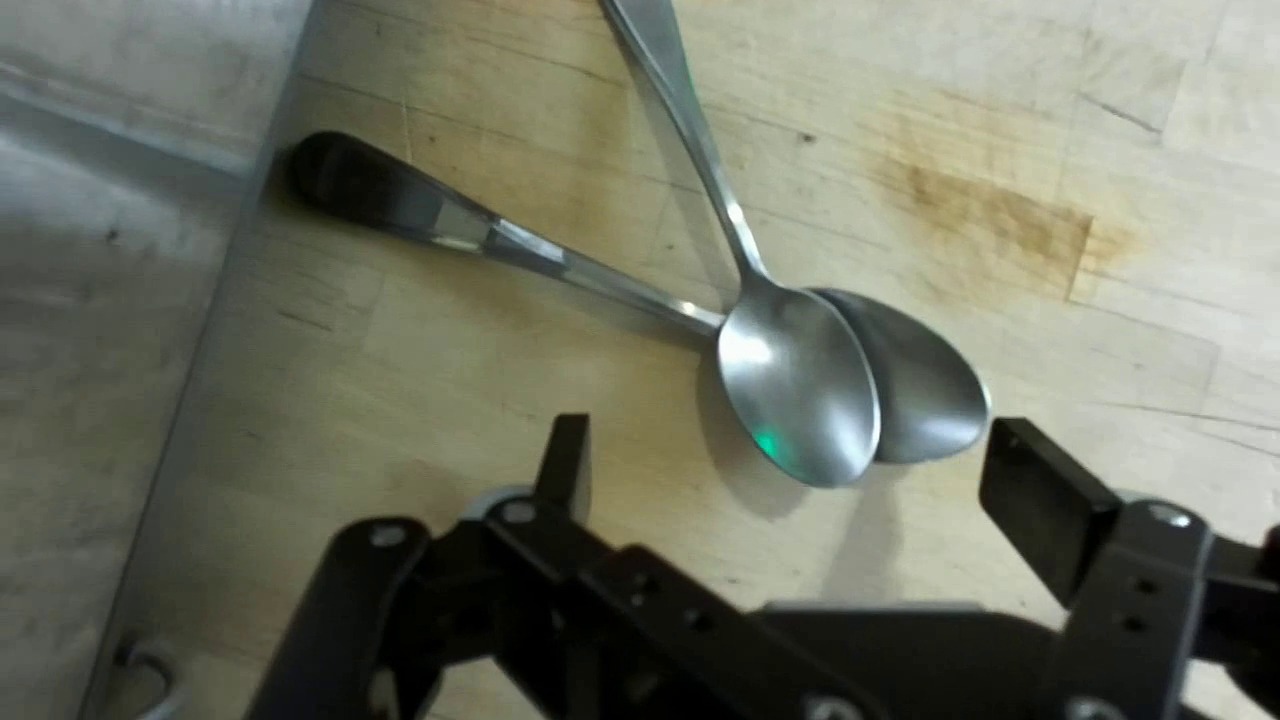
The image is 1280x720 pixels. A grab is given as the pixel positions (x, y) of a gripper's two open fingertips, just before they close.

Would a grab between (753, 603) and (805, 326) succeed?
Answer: No

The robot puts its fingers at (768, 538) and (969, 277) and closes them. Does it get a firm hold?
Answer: Yes

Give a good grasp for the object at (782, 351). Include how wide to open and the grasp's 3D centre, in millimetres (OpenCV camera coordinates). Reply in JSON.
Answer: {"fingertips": [[748, 496], [886, 258]], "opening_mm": 74, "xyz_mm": [46, 4, 199]}

